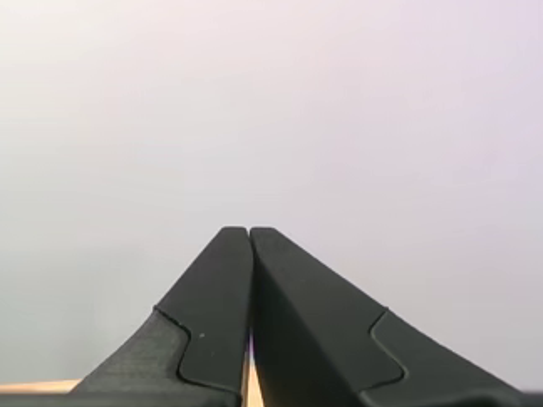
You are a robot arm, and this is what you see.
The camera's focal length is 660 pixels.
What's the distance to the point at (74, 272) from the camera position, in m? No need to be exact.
It's about 1.03 metres away.

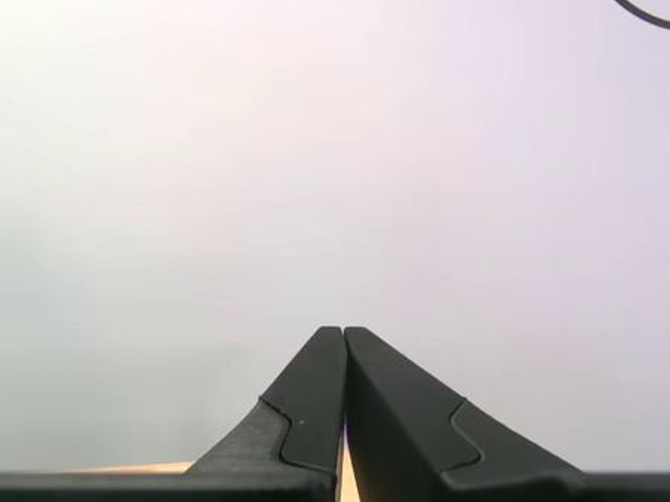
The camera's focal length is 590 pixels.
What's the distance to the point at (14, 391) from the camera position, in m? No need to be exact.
It's about 0.96 metres away.

